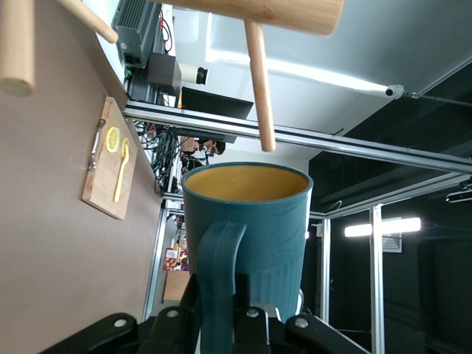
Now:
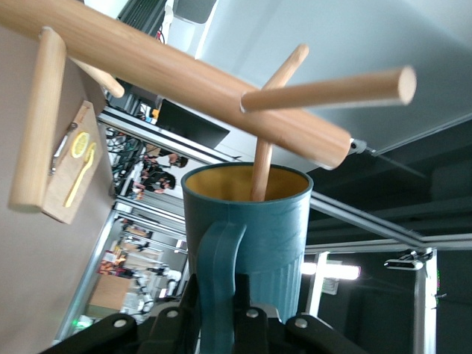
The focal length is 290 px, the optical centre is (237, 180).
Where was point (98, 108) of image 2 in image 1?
[121, 103]
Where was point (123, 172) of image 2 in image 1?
[163, 169]
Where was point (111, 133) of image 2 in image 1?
[141, 129]
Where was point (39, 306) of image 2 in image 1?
[116, 299]
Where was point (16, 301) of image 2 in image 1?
[95, 292]
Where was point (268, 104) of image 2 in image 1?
out of view
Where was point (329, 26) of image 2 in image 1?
out of view
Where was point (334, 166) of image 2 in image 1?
[332, 29]
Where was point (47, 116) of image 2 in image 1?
[26, 14]
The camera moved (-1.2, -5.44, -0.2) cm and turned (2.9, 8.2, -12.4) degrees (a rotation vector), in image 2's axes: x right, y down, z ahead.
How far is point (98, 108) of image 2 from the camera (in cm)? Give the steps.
Match in image 1: (121, 103)
Lens distortion: small
With the camera's turn undone = (121, 103) rotated by (-2.9, -8.2, 12.4) degrees = (91, 85)
Disparity in y = 85 - 108 = -23 px
Pixels from centre = 85 - 180 = -95 px
Depth = (focal length · move down - pixels from centre · move ahead) / disparity = (290 · (-5.44) - (-95) · (-0.2)) / (-23) = (-1577.6 - 19) / (-23) = -1596.6 / (-23) = 69.4 cm
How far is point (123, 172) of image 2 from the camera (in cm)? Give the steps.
Match in image 1: (163, 169)
Lens distortion: small
With the camera's turn undone = (163, 169) rotated by (-2.9, -8.2, 12.4) degrees = (120, 162)
Disparity in y = 162 - 172 = -10 px
Pixels from centre = 162 - 180 = -18 px
Depth = (focal length · move down - pixels from centre · move ahead) / disparity = (290 · (-5.44) - (-18) · (-0.2)) / (-10) = (-1577.6 - 3.6) / (-10) = -1581.2 / (-10) = 158.1 cm
